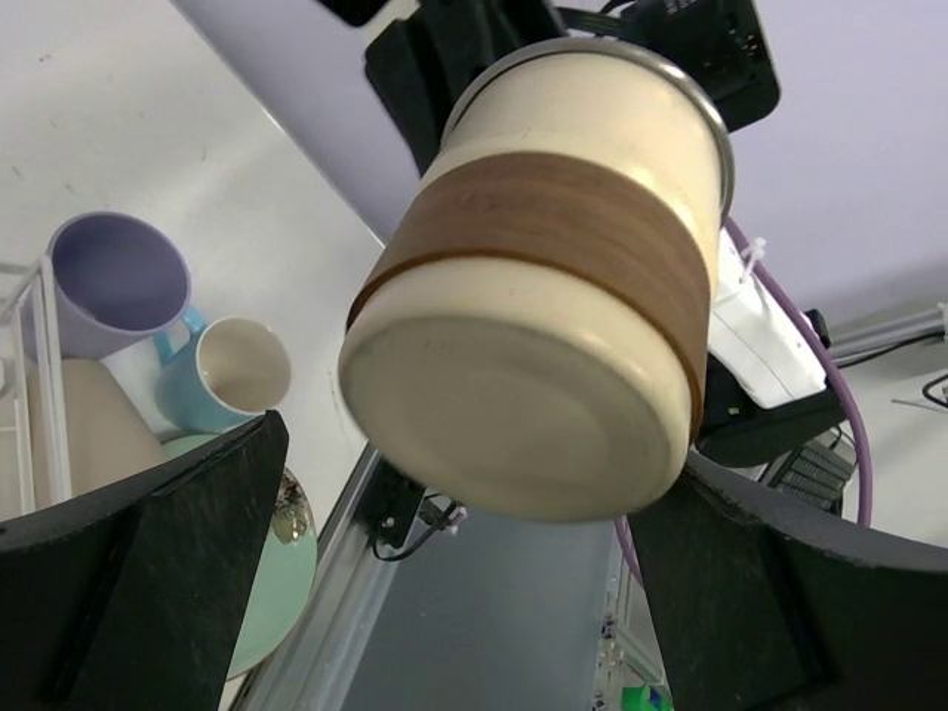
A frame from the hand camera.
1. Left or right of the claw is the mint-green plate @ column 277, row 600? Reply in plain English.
Left.
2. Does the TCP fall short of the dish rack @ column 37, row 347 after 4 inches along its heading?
Yes.
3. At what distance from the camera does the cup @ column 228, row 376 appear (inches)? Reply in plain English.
19.7 inches.
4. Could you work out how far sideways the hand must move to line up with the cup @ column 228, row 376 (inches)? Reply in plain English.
From here, 8.2 inches left.
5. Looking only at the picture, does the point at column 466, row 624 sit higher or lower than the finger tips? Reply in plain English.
In the picture, the point at column 466, row 624 appears lower than the finger tips.
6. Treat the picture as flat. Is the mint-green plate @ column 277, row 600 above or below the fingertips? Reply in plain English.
The mint-green plate @ column 277, row 600 appears below the fingertips in the picture.
